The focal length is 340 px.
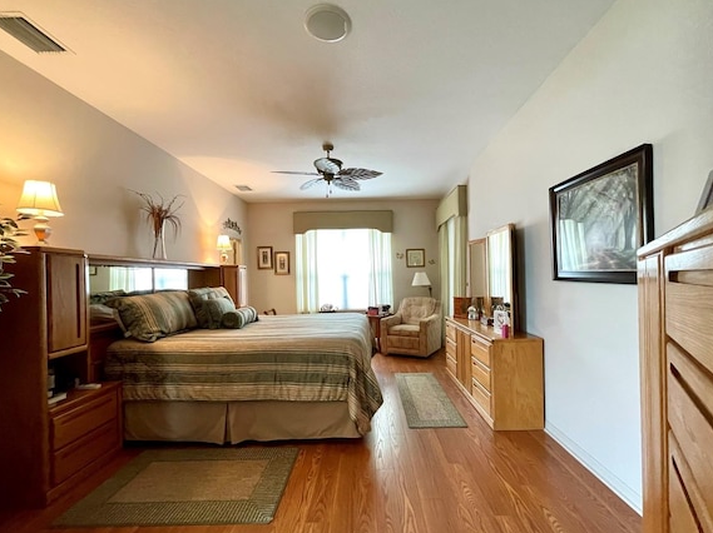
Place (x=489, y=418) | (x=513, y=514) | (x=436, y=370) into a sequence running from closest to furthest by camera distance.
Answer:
(x=513, y=514)
(x=489, y=418)
(x=436, y=370)

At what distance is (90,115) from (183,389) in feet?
7.77

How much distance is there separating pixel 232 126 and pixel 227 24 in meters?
1.38

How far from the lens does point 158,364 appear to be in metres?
2.58

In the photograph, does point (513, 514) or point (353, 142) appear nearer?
point (513, 514)

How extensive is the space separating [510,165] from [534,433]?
7.76 ft

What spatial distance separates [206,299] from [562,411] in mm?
3303

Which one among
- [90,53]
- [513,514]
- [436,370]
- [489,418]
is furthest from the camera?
[436,370]

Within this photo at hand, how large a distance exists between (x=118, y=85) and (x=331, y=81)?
1.58m

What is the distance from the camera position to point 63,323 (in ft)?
6.87

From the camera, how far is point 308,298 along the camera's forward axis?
6.45 m

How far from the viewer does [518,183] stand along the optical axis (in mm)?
3098

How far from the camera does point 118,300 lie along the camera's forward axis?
2.80m

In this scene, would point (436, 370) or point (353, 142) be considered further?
point (436, 370)

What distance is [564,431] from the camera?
2379mm

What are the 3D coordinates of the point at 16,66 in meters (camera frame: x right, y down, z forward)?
(-2.20, -1.29, 2.35)

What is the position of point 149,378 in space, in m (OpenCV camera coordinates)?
(-1.54, 0.84, 2.58)

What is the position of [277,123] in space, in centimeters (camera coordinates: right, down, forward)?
(-72, -132, 324)

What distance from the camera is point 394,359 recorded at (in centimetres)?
521

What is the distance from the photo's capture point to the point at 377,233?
21.2 feet

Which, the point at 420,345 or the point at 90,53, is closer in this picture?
the point at 90,53

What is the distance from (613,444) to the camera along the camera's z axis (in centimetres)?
187

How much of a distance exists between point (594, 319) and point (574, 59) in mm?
1686
